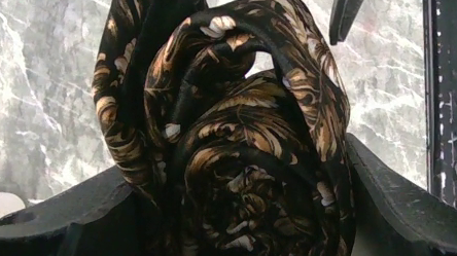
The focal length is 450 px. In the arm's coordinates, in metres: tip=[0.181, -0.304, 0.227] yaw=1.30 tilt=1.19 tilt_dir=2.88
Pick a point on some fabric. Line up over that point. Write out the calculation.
Fabric: at (223, 141)
Where the gripper would land: (263, 140)
Gap right in the image ≈ -0.006 m
Gap up in the image ≈ -0.010 m
Image right, in the arm's axes = (cos(yaw), sin(yaw)) = (cos(1.30), sin(1.30)) = (0.267, 0.964)
Image up, in the arm's axes = (-sin(yaw), cos(yaw)) = (-0.964, 0.267)
Move = gap right * image right + gap up * image up = -0.006 * (0.267, 0.964) + (-0.010) * (-0.964, 0.267) = (0.008, -0.008) m
Target = tip + move = (0.181, -0.304) + (0.008, -0.008) = (0.189, -0.312) m
Distance to move = sqrt(0.008^2 + (-0.008)^2) = 0.011 m
Lined up before moving (within 0.02 m)? 0.011 < 0.02, so yes
